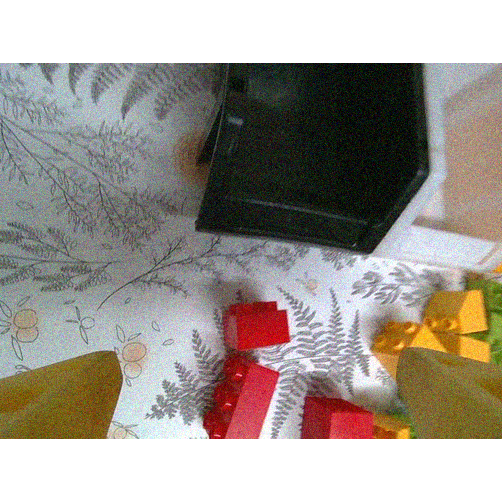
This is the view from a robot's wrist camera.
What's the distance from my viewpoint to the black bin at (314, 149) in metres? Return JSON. {"estimate_m": 0.238}
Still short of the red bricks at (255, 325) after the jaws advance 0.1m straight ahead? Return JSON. {"estimate": false}
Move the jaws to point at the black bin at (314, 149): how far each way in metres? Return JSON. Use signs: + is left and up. {"left_m": -0.045, "up_m": 0.040}
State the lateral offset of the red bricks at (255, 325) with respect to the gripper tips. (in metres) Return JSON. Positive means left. {"left_m": 0.001}
